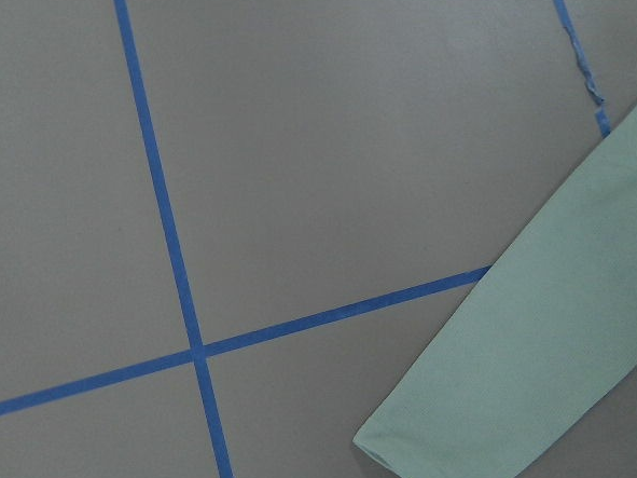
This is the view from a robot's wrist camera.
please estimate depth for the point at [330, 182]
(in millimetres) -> 430 millimetres
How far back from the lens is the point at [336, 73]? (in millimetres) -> 448 millimetres
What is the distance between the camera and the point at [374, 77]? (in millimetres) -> 451 millimetres
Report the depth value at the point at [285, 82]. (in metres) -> 0.441 metres
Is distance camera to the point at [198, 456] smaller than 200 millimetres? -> no
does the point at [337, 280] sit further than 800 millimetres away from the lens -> no
